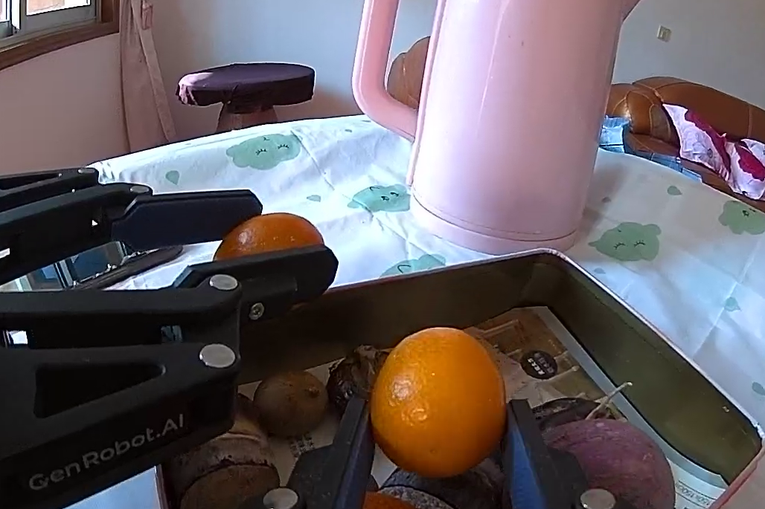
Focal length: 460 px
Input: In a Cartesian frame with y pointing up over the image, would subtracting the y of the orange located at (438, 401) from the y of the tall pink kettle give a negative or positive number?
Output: Positive.
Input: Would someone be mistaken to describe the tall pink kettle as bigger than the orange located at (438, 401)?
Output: No.
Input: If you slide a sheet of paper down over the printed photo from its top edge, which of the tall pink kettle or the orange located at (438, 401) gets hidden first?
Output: The tall pink kettle.
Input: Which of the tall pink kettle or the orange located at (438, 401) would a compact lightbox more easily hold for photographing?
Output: The orange.
